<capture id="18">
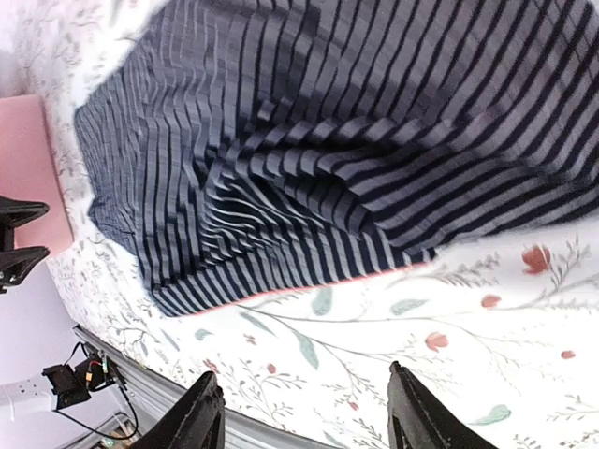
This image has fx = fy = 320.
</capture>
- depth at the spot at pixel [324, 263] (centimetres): 14
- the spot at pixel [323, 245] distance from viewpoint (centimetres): 13
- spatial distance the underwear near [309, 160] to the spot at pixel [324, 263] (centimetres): 5
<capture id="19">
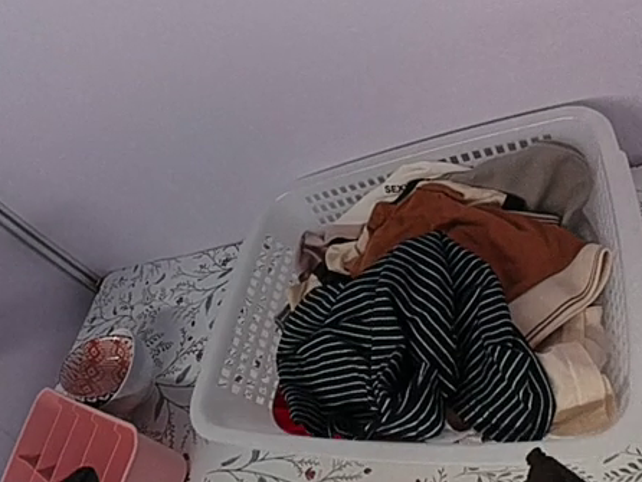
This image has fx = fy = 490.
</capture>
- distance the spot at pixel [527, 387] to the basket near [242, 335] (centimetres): 26
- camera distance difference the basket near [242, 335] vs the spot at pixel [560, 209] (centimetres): 8
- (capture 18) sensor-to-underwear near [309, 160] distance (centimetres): 10
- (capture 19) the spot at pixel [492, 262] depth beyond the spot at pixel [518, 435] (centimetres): 10
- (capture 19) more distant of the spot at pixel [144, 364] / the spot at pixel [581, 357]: spot at pixel [144, 364]
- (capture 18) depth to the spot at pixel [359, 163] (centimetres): 10
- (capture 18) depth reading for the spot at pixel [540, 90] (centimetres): 7
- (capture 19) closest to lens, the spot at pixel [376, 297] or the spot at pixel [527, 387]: spot at pixel [527, 387]
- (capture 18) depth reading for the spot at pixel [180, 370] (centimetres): 30
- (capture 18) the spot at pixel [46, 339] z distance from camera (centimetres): 61
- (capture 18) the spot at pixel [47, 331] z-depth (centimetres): 62
